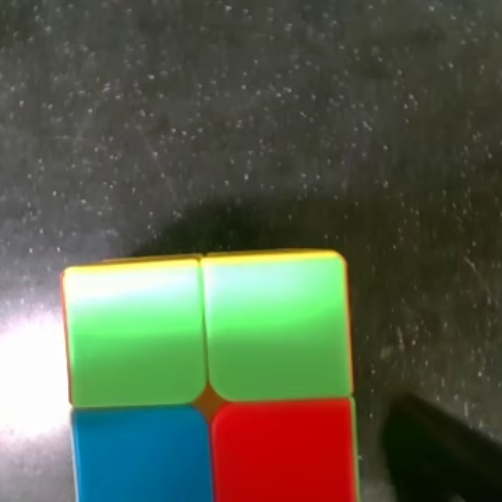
[request] If I wanted my jaws lined up with the cube located at (x=140, y=446), how far would I slide sideways?
[reply] 0.008 m to the left, approximately.
